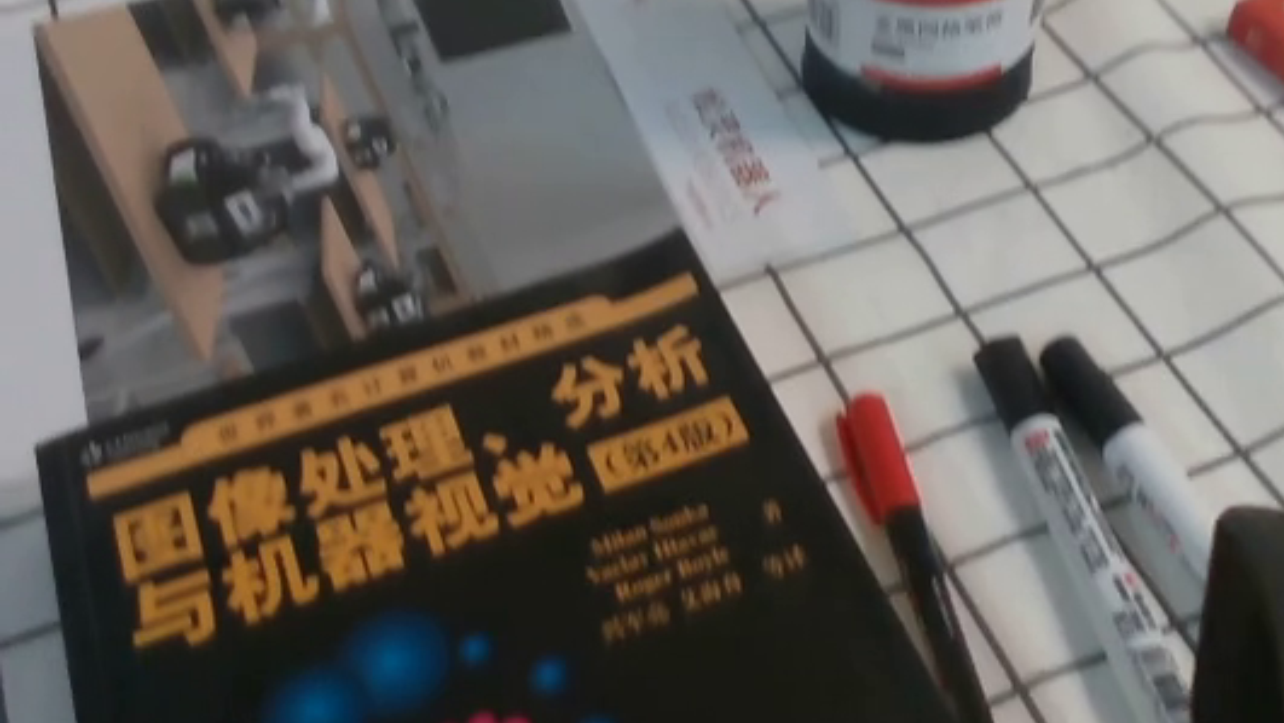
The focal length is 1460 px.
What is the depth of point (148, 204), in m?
0.48
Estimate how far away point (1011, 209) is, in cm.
48.3
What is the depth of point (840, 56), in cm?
48.7
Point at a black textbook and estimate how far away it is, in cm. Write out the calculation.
Position in the image: (496, 583)
Edge pixels: (72, 669), (856, 549)
Size in the image = √((856 − 72)² + (669 − 549)²) = 793 px
Real size ≈ 18.9 cm
Distance from the camera = focal length × real size ÷ size in the image = 1460 × 18.9 ÷ 793 = 34.8 cm
